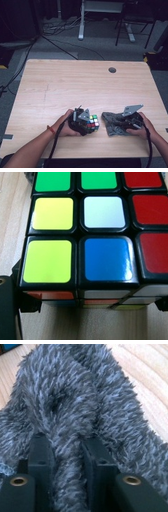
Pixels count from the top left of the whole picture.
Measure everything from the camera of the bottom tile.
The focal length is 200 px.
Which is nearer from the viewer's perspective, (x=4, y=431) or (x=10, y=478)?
(x=10, y=478)

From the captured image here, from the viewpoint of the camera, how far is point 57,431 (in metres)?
0.091

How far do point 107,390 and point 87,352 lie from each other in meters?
0.023

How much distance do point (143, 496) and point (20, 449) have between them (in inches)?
2.16

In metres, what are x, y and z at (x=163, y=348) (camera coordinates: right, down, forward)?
(0.057, -0.059, 0.163)

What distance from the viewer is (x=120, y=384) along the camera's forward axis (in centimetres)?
10.8

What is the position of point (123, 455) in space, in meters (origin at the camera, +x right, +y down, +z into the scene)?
(0.018, 0.013, 0.101)

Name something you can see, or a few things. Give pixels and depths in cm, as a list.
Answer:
- cloth (73, 388): 9.6 cm

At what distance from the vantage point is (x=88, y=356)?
0.110m

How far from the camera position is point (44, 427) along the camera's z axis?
0.305 ft

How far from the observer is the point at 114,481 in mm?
71

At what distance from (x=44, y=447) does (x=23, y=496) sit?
2.8cm

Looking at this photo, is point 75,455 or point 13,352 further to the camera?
point 13,352

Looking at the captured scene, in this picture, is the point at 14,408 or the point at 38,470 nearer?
the point at 38,470

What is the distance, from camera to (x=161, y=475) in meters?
0.095

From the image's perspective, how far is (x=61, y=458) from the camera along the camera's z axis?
87mm

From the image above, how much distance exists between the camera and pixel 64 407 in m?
0.095
